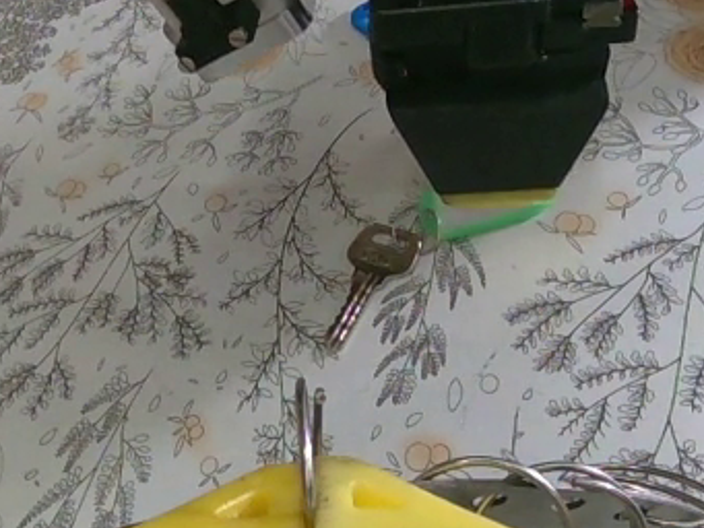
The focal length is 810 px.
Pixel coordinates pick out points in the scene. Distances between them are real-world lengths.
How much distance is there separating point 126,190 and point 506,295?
0.159m

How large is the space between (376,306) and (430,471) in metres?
0.061

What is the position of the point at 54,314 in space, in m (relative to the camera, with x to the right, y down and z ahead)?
(-0.110, 0.019, 0.294)

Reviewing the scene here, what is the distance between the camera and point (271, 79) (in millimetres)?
355

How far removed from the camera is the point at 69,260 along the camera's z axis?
0.308 metres

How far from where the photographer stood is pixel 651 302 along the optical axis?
0.865 feet

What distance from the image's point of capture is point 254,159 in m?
0.327

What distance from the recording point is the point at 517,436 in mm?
243

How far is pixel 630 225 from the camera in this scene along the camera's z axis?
282 millimetres

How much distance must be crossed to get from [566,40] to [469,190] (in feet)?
0.197

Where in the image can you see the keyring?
(308, 425)

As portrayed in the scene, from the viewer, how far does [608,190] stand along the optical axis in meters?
0.292

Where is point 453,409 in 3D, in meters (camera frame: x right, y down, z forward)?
(0.030, 0.044, 0.251)

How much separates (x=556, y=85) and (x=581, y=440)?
0.102 m

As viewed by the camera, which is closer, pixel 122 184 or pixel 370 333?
pixel 370 333

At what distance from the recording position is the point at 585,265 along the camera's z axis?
0.275 m

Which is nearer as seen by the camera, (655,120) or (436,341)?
(436,341)

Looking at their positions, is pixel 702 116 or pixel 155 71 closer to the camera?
pixel 702 116
